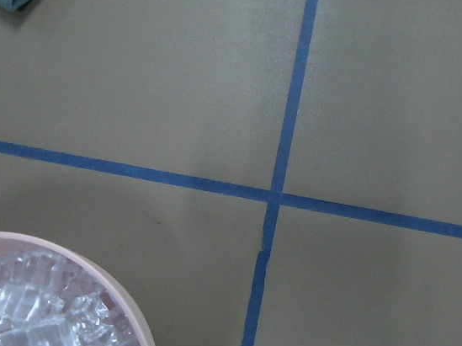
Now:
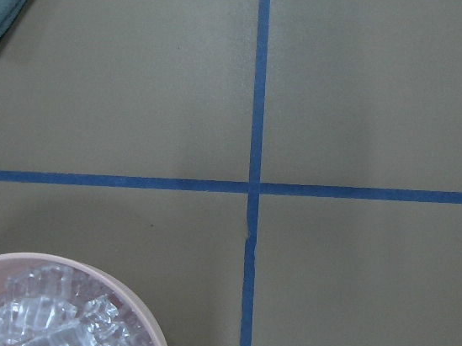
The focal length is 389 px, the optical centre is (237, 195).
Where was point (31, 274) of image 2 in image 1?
[19, 258]
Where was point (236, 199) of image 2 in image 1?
[253, 206]
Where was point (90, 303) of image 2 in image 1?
[79, 299]
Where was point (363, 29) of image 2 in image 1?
[414, 43]
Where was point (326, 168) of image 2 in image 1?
[356, 187]
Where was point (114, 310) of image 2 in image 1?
[104, 310]
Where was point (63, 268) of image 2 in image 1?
[56, 256]
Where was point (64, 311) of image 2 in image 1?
[49, 303]
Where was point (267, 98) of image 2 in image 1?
[301, 103]
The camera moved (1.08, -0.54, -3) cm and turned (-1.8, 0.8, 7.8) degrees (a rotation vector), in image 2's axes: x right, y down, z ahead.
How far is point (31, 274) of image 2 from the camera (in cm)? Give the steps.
Match in image 1: (19, 258)
Lens distortion: small
Without the rotation = (19, 258) rotated by (1.8, -0.8, -7.8) degrees = (23, 275)
Disparity in x = 23 - 31 = -8 px, too small to triangulate
Depth ≈ 28.5 cm
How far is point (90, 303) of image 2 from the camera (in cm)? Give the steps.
Match in image 1: (79, 299)
Lens distortion: small
Without the rotation = (79, 299) rotated by (1.8, -0.8, -7.8) degrees = (89, 307)
Disparity in y = 307 - 303 = 4 px, too small to triangulate
Depth ≈ 29.1 cm
